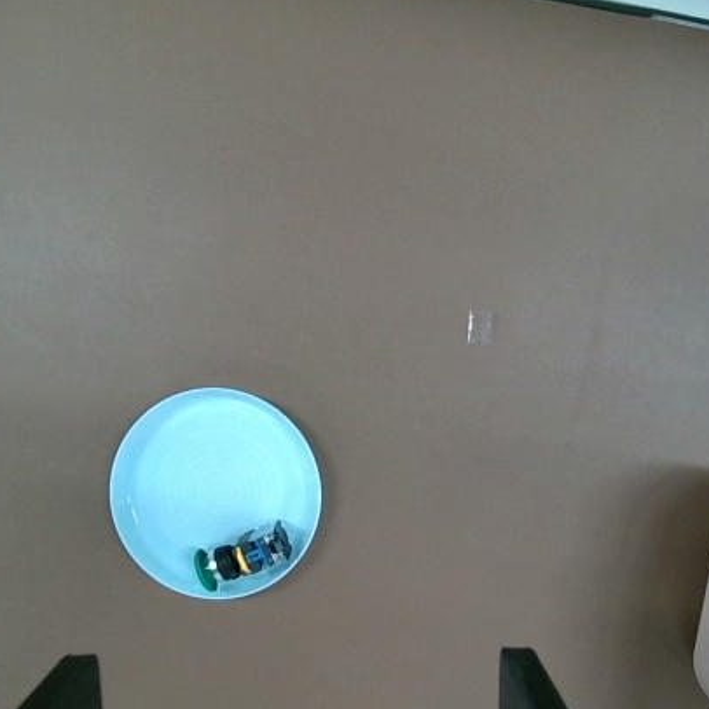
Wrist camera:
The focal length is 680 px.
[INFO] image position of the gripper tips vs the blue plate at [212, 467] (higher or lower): Lower
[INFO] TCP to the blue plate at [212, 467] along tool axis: 43.4 cm
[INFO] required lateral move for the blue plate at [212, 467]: Left
